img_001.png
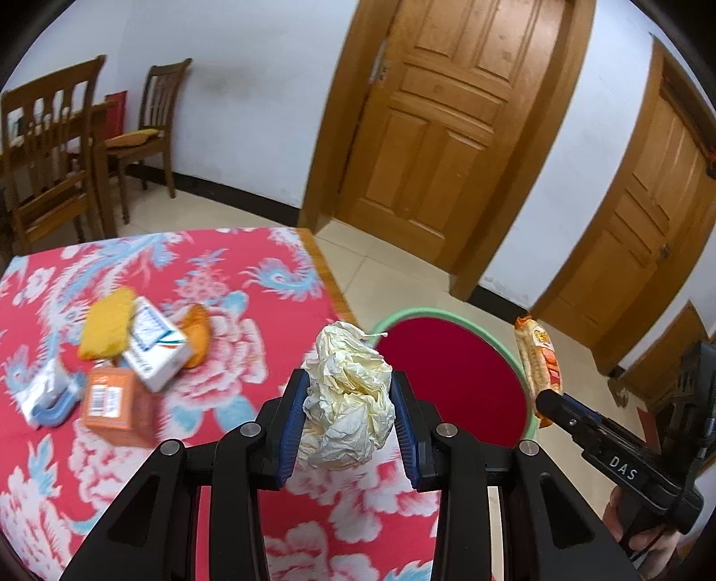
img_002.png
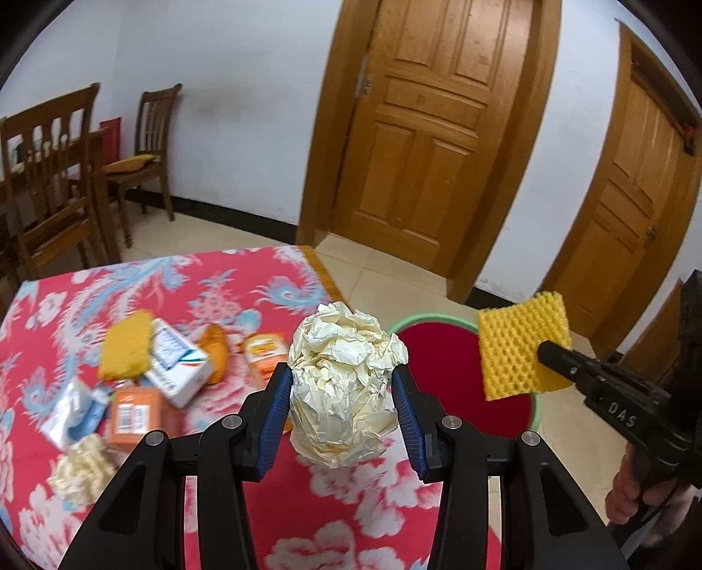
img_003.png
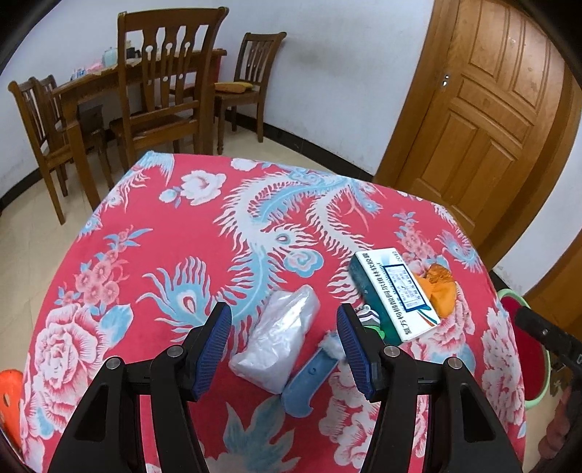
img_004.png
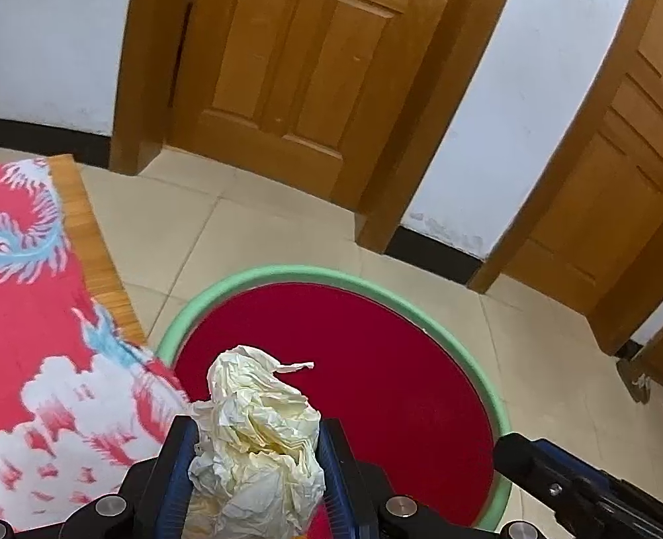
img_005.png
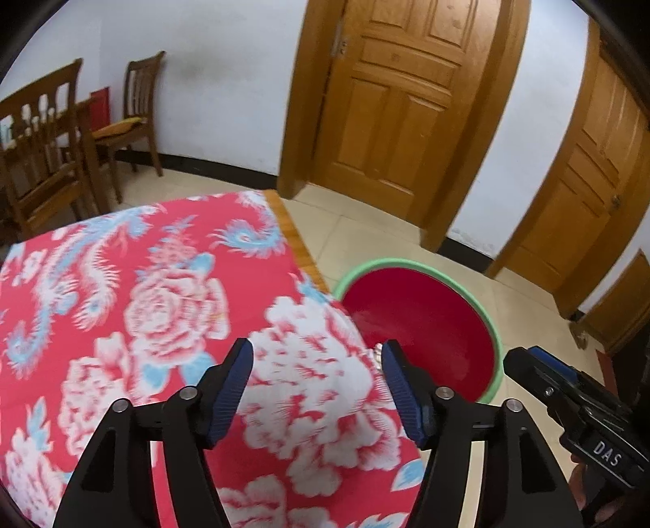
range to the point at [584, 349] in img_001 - 1448 millimeters
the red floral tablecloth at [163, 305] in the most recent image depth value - 216 millimeters
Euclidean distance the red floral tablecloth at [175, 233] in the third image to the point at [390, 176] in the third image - 1383 millimeters
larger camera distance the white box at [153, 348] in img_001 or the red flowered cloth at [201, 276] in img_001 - the red flowered cloth
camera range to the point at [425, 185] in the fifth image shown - 1298 millimeters
